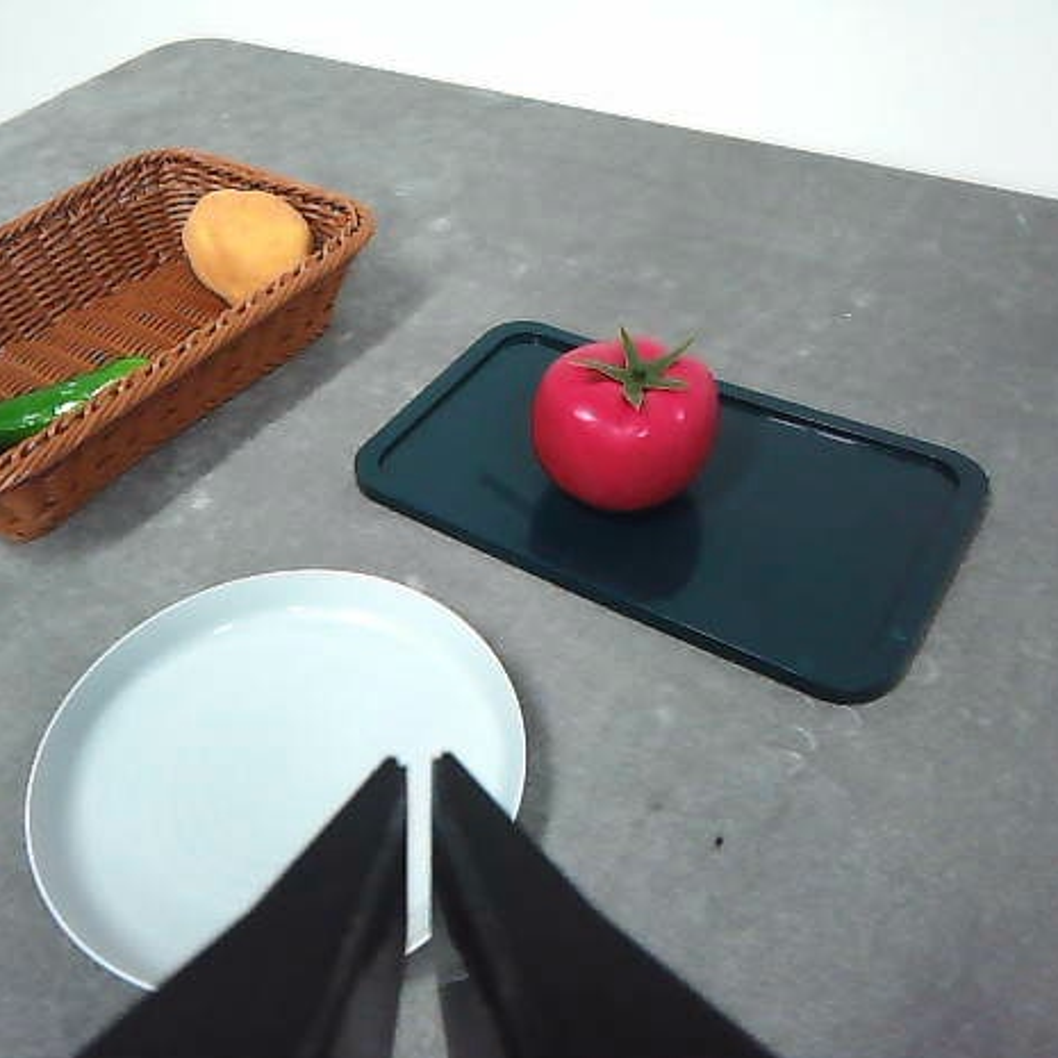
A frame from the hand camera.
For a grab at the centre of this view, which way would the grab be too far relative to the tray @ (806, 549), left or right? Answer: left
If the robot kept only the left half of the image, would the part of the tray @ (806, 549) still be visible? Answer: no
